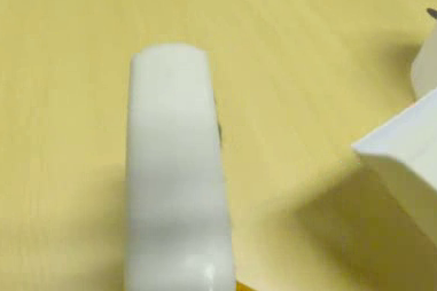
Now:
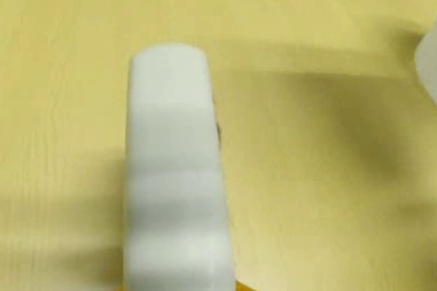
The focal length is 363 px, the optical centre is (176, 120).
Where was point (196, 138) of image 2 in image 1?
moved
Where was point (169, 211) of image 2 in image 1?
moved
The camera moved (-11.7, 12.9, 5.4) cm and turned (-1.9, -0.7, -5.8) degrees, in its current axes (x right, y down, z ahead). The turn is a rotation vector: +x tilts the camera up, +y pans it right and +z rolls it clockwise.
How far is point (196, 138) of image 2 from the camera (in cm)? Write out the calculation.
Match in image 1: it moved, so can't triangulate
Estimated depth ≈ 13.2 cm
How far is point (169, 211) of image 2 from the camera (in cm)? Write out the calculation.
Match in image 1: it moved, so can't triangulate
Estimated depth ≈ 11.6 cm
